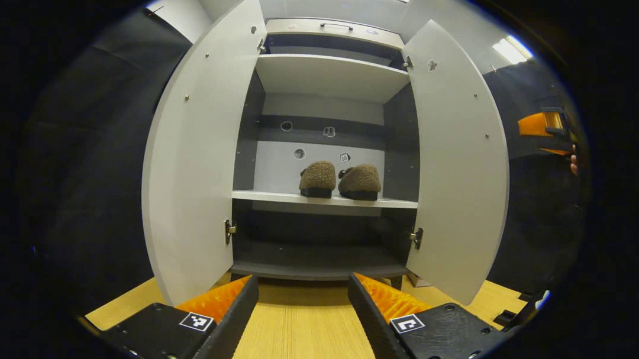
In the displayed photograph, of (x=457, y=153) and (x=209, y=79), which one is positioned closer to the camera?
(x=209, y=79)

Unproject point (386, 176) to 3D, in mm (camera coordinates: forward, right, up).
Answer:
(673, 247, 16)

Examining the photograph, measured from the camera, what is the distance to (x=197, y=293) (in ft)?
0.68

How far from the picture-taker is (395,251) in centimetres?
51.9

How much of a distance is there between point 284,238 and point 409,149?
53.1cm

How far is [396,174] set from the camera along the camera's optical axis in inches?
23.65

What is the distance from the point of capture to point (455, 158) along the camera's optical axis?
0.33m

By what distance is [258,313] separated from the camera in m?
0.30

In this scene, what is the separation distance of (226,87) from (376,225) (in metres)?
0.66

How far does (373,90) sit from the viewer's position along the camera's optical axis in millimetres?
620

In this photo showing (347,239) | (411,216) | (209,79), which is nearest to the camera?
(209,79)

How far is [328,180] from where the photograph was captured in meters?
0.40

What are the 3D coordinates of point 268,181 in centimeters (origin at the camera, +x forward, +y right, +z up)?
(65.9, -18.3, -0.6)

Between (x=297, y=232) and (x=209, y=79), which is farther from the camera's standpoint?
(x=297, y=232)

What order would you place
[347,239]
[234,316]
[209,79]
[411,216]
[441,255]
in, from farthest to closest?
[347,239]
[411,216]
[441,255]
[209,79]
[234,316]

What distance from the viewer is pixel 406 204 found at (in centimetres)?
43.9

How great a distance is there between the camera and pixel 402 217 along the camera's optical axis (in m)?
0.53

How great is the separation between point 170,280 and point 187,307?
0.506 ft

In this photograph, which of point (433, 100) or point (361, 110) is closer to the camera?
point (433, 100)

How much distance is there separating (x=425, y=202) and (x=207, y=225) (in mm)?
488

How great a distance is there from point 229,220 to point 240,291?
0.32m

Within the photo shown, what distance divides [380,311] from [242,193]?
1.214 feet

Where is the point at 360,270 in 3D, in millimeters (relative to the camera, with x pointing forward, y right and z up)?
(420, 106, -259)
